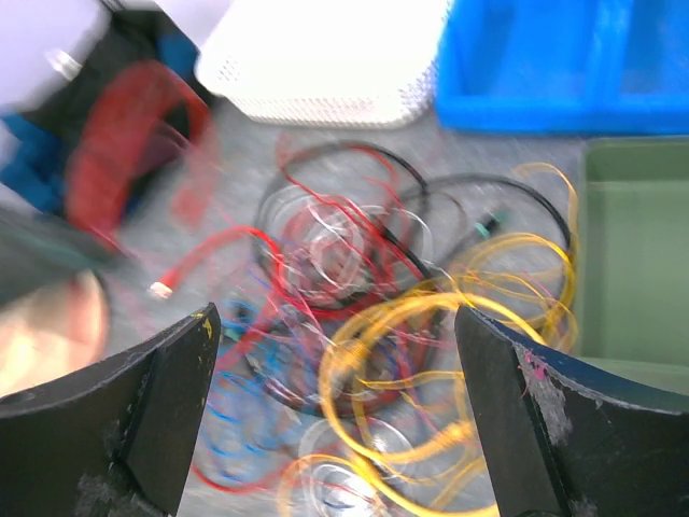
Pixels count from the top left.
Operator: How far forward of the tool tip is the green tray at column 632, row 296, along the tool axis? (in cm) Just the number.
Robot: 11.8
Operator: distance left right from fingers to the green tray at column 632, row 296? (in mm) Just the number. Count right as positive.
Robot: +243
